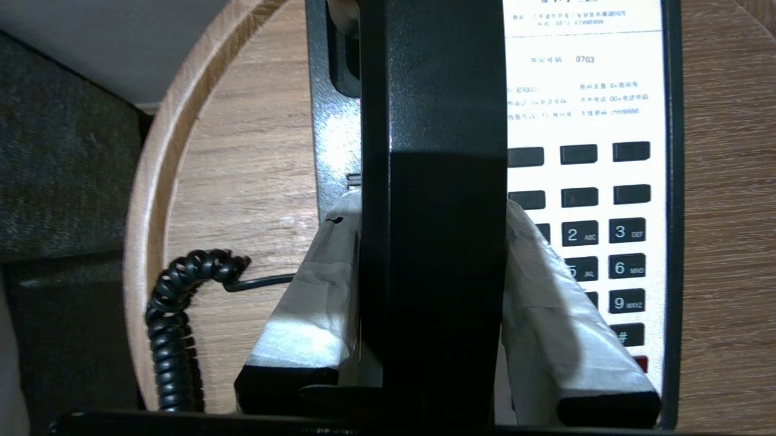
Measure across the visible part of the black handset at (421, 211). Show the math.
Real size ≈ 3.3 cm
Endpoints: (362, 212), (505, 211)
Size in the image = √((505 − 362)² + (212 − 211)²) = 143 px
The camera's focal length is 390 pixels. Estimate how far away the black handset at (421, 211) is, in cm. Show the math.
Distance from the camera = focal length × real size ÷ size in the image = 390 × 3.3 ÷ 143 = 9.0 cm
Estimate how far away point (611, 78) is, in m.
0.187
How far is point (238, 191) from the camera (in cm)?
20.8
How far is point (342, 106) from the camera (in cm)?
19.9
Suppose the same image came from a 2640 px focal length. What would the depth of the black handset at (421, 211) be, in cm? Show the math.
Distance from the camera = focal length × real size ÷ size in the image = 2640 × 3.3 ÷ 143 = 60.9 cm
